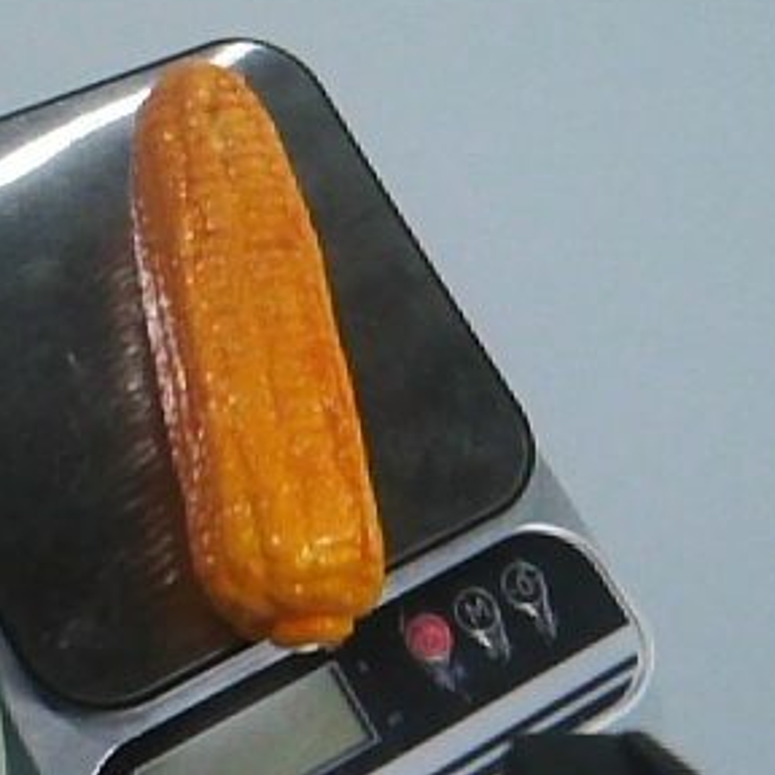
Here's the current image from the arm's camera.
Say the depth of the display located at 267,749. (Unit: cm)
Approximately 29.5 cm.
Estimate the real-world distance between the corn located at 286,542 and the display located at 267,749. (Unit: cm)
Straight line: 6.3 cm.
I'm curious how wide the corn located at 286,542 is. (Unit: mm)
Best guess: 39 mm.
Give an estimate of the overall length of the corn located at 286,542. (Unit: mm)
130 mm or so.
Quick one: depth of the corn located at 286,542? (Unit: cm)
It's about 25.5 cm away.
